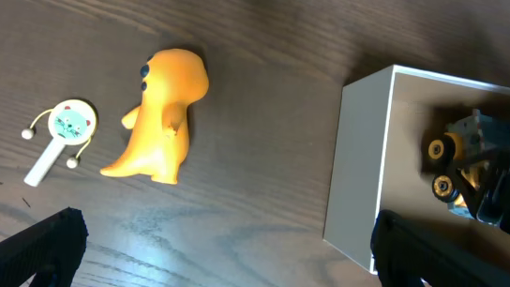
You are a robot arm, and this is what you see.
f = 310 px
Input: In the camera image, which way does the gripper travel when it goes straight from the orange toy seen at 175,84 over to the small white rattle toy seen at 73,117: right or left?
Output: Left.
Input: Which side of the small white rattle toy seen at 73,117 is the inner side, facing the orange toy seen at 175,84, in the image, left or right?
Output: Right.
